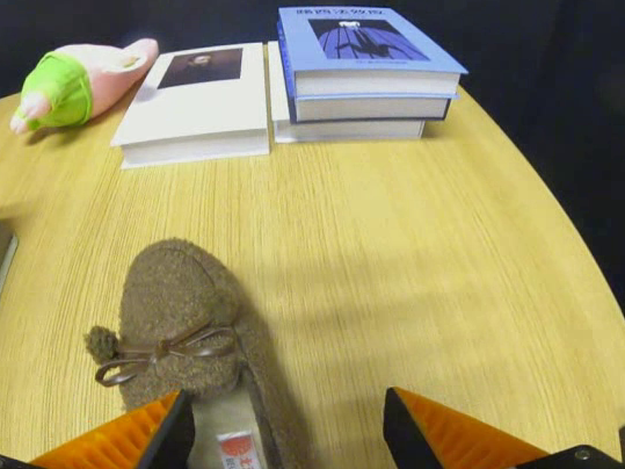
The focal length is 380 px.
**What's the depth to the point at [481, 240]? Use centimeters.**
29.7

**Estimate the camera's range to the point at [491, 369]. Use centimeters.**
22.3

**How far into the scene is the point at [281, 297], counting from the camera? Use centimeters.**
26.7

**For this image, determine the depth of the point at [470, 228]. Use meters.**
0.306

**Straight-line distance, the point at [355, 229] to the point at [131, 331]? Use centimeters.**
19.4

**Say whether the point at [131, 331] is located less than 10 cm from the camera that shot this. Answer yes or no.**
no

